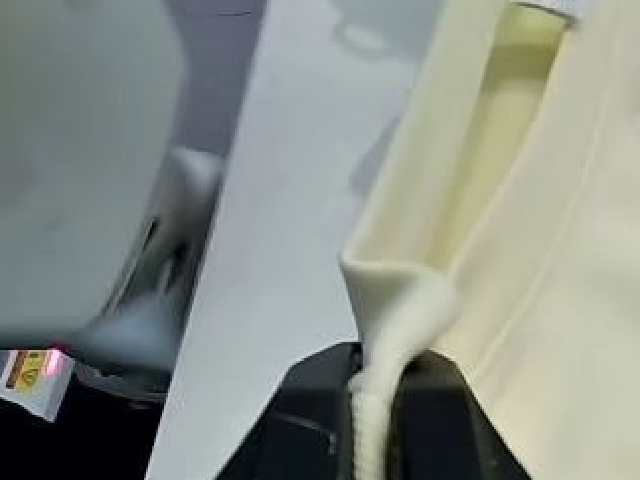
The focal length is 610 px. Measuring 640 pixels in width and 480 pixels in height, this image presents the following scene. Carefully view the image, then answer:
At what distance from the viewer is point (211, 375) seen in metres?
0.231

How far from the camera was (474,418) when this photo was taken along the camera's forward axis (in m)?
0.066

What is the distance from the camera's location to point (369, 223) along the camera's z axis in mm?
90

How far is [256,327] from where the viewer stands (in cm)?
23.2

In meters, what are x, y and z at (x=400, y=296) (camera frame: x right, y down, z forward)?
(0.011, 0.008, 0.082)

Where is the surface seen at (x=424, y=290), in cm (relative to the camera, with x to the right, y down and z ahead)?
(1.4, 0.7, 8.2)

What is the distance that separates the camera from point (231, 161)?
275 millimetres

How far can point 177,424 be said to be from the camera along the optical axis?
8.98 inches

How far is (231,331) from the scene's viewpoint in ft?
0.776

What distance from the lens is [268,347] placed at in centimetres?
22.6

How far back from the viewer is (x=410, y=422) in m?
0.065

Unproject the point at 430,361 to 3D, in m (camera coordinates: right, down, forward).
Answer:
(0.014, 0.015, 0.075)
